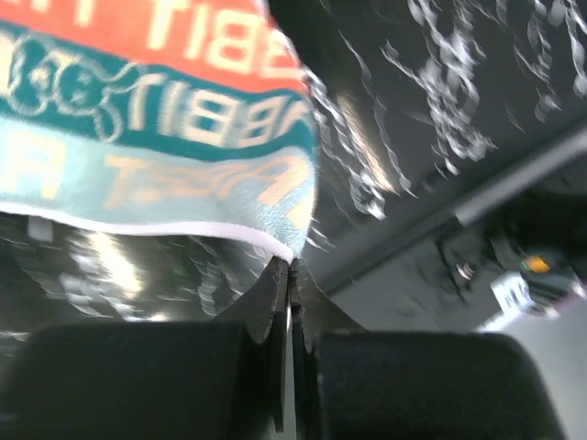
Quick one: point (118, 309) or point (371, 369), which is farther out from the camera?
point (118, 309)
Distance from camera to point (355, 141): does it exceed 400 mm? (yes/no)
No.
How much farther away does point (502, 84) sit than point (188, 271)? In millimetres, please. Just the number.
50
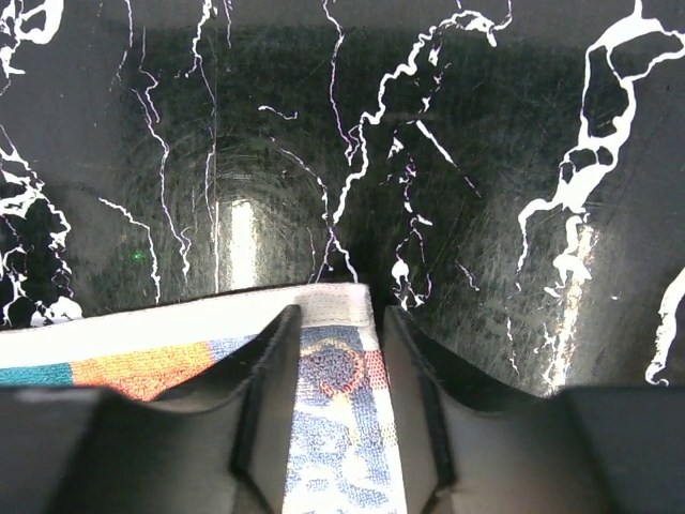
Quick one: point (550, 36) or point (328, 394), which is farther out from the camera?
point (328, 394)
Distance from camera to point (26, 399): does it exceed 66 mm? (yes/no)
No.
